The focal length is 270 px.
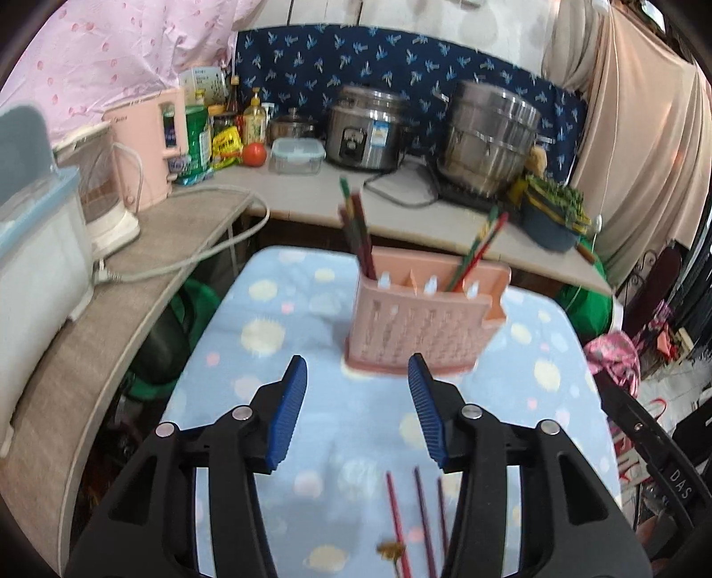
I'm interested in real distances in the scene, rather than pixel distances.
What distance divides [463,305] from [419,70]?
3.021 ft

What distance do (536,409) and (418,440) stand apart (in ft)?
0.63

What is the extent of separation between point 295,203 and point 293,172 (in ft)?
0.57

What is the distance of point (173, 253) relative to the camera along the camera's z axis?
0.35 m

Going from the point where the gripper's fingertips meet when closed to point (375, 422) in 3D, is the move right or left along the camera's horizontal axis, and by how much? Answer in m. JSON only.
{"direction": "right", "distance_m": 0.022}

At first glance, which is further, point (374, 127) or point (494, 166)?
point (374, 127)

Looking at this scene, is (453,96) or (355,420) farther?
(453,96)

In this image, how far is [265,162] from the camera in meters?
0.73

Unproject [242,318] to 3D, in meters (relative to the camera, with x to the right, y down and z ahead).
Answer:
(-0.164, 0.042, 0.370)

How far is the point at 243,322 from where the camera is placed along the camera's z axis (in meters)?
0.36

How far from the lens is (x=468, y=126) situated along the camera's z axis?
0.58 m

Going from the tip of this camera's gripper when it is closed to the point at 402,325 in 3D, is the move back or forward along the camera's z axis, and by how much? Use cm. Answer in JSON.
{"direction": "forward", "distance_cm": 14.5}

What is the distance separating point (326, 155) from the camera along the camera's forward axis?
2.509 feet

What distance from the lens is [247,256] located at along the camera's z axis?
0.69 m

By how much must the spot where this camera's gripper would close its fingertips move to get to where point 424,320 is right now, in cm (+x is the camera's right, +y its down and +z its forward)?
(6.9, -0.3, 13.8)

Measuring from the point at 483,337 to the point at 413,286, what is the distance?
10.8cm

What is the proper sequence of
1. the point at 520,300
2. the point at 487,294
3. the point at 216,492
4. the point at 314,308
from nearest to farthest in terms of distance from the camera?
the point at 216,492 < the point at 487,294 < the point at 314,308 < the point at 520,300

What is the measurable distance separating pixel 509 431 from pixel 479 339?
253 millimetres

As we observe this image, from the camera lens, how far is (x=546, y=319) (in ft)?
1.50

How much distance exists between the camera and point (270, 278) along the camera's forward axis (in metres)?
0.44

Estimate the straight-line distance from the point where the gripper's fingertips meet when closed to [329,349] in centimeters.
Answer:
23.2

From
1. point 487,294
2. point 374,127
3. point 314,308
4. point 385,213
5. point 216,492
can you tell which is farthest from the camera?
point 374,127

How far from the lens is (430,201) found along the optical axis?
0.69 meters

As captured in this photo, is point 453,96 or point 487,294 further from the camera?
point 453,96

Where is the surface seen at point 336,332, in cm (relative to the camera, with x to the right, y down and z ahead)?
(-2.7, 6.1, 37.8)

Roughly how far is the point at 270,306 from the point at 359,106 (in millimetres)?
597

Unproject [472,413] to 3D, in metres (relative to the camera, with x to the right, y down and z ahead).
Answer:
(0.036, 0.038, 0.072)
